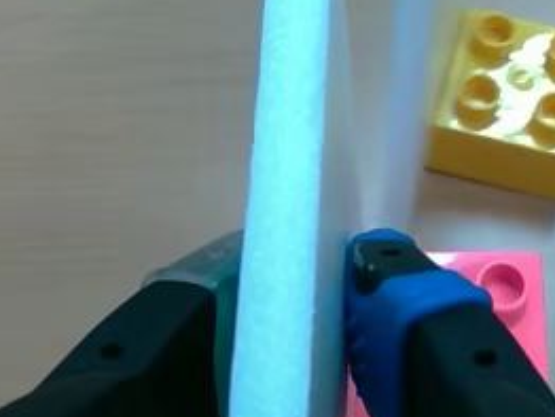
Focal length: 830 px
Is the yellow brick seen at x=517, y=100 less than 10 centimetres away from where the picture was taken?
no

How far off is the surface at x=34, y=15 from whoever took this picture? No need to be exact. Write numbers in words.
twenty-three centimetres

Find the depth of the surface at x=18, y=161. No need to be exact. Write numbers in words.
twenty-one centimetres

